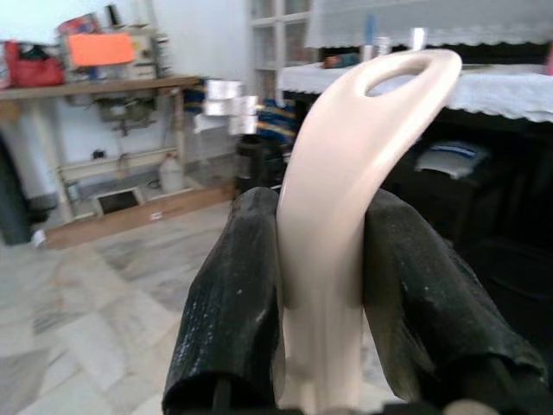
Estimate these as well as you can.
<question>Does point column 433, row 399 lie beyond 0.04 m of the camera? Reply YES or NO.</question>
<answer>YES</answer>
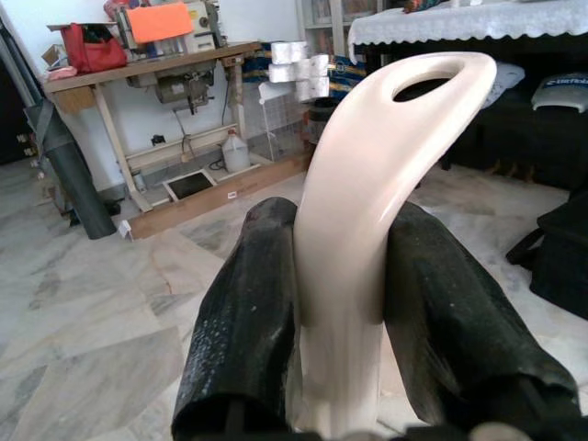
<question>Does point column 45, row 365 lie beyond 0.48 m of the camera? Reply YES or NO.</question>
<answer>YES</answer>
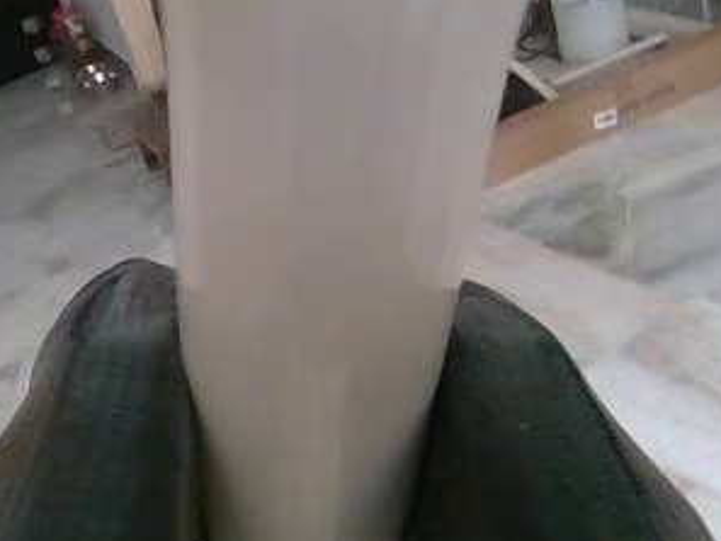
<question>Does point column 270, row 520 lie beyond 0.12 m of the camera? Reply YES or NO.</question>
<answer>NO</answer>
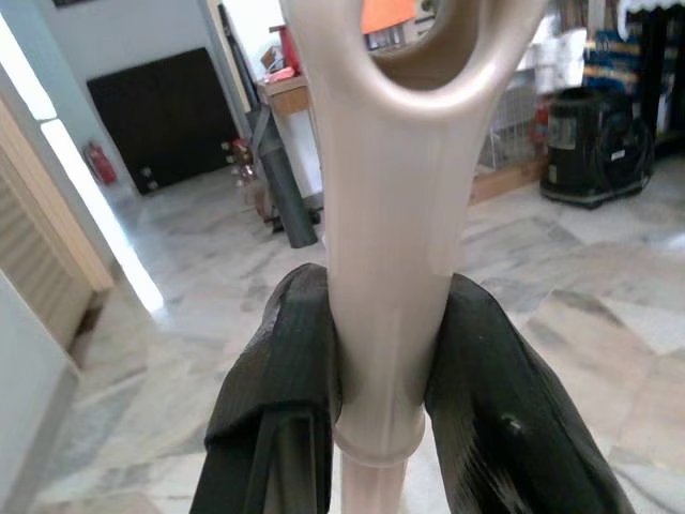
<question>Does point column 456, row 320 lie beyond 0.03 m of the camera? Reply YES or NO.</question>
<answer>YES</answer>
